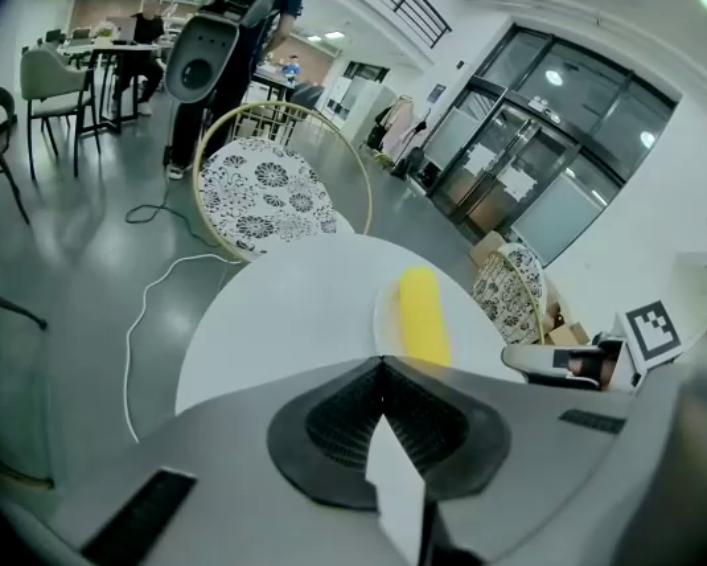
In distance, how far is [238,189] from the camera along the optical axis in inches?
18.05

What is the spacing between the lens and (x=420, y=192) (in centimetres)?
377.9

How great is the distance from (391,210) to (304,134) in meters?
2.28

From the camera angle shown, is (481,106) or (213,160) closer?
(213,160)

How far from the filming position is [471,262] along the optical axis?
105.57 inches

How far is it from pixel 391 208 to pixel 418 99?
3038 mm

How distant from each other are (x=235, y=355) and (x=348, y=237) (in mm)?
224

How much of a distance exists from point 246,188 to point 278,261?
396mm

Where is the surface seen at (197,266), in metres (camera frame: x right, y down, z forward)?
(-0.707, -0.059, 0.801)

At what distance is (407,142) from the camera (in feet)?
10.92

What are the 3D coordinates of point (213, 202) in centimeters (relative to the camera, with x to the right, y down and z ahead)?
(-33.1, -17.6, 40.1)

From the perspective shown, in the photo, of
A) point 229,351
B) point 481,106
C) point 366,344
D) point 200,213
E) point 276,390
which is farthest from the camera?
point 481,106

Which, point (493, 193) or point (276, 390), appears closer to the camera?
point (276, 390)

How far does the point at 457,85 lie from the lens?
253.9 centimetres

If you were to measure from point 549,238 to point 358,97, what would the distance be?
201.35 inches

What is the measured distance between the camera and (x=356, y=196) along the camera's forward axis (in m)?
2.39

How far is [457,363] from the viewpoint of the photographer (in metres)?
0.26

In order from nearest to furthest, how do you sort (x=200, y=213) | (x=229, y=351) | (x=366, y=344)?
(x=229, y=351), (x=366, y=344), (x=200, y=213)

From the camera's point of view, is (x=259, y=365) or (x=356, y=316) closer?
(x=259, y=365)

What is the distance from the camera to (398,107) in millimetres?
3092

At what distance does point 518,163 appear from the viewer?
2.33 meters

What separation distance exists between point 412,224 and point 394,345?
2671 millimetres

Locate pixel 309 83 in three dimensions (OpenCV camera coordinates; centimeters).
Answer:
(-43.8, -170.2, 125.0)
